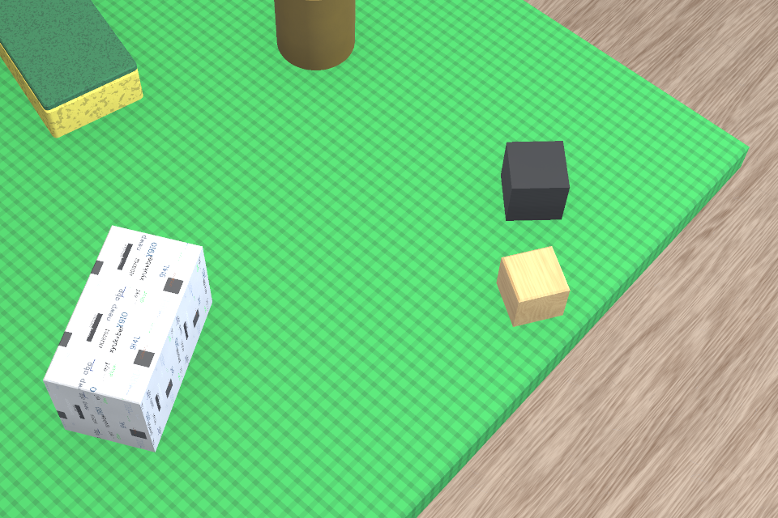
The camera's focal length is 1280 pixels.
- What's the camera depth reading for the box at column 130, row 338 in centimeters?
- 78.1 cm
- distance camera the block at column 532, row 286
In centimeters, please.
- 85.2 cm
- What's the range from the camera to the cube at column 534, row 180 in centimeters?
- 89.2 cm
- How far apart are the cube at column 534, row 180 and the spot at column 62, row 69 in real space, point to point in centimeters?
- 35.2 cm
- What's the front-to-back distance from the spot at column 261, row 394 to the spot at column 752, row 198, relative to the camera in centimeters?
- 102.6 cm
